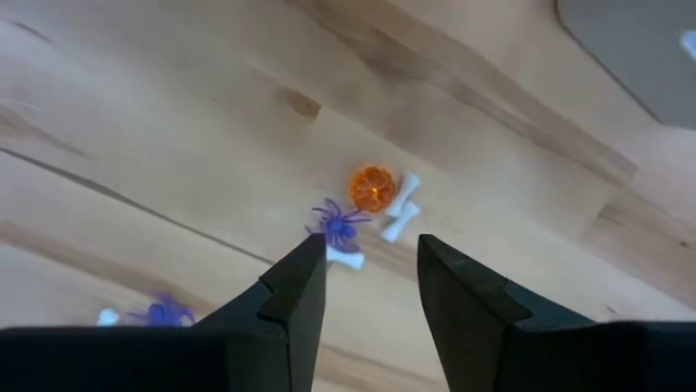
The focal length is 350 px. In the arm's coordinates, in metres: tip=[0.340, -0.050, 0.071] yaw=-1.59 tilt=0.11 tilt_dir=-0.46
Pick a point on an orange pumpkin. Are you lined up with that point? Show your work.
Orange pumpkin: at (373, 188)
Going straight down, the gripper lands at: (358, 190)
Error right in the picture ≈ 0.008 m
Error up in the picture ≈ 0.001 m
Picture right, in the arm's axes = (cos(yaw), sin(yaw)) = (cos(-1.59), sin(-1.59)) = (-0.019, -1.000)
Picture up, in the arm's axes = (-sin(yaw), cos(yaw)) = (1.000, -0.019)
Move = error right × picture right + error up × picture up = 0.008 × (-0.019, -1.000) + 0.001 × (1.000, -0.019) = (0.001, -0.008) m
Goal = tip + move = (0.340, -0.050) + (0.001, -0.008) = (0.341, -0.058) m
Length of the move = √(0.001² + (-0.008)²) = 0.008 m
Lined up (within 0.02 m)? 0.008 < 0.02, so yes
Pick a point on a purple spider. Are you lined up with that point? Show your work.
Purple spider: at (338, 227)
Going straight down, the gripper lands at: (358, 190)
Error right in the picture ≈ -0.011 m
Error up in the picture ≈ -0.020 m
Picture right, in the arm's axes = (cos(yaw), sin(yaw)) = (cos(-1.59), sin(-1.59)) = (-0.019, -1.000)
Picture up, in the arm's axes = (-sin(yaw), cos(yaw)) = (1.000, -0.019)
Move = error right × picture right + error up × picture up = -0.011 × (-0.019, -1.000) + (-0.020) × (1.000, -0.019) = (-0.020, 0.011) m
Goal = tip + move = (0.340, -0.050) + (-0.020, 0.011) = (0.320, -0.039) m
Length of the move = √((-0.020)² + 0.011²) = 0.023 m
Lined up (within 0.02 m)? 0.023 ≥ 0.02, so no
